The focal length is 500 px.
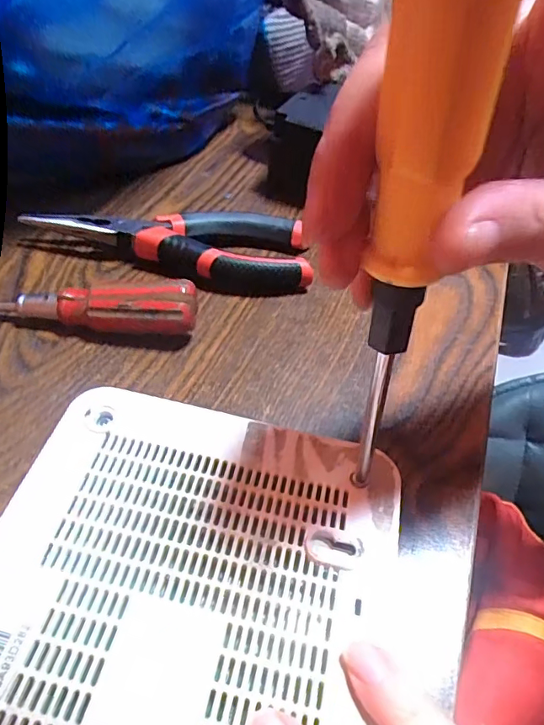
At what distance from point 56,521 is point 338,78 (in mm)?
329

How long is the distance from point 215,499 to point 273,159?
243 mm

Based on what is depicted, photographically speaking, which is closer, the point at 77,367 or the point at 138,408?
the point at 138,408

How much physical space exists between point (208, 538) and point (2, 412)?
0.381 ft

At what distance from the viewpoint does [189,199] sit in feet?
1.068

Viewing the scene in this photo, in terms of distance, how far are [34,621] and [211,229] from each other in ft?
0.704

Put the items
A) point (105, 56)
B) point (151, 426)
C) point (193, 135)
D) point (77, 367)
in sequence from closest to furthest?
point (151, 426)
point (77, 367)
point (105, 56)
point (193, 135)

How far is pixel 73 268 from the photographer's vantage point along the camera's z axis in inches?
10.74

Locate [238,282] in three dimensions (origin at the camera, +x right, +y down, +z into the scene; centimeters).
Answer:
(-1.8, -4.3, 26.9)

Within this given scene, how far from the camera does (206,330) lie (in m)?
0.254

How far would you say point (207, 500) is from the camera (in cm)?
16.2

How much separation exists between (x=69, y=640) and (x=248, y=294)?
181 mm

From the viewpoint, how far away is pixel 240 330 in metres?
0.255

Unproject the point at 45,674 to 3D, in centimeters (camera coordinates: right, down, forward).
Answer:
(-5.7, 7.9, 12.7)

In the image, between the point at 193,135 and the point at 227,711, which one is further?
the point at 193,135

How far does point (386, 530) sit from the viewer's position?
0.525ft

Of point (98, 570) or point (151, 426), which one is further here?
point (151, 426)

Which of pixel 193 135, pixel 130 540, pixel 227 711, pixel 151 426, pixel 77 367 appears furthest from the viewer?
pixel 193 135

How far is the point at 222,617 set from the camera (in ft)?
0.461

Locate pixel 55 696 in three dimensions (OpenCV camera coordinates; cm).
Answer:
(-5.4, 8.3, 12.5)

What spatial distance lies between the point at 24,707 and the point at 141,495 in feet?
0.195

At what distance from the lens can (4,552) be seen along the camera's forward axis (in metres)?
0.145

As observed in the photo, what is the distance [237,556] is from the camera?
0.152m
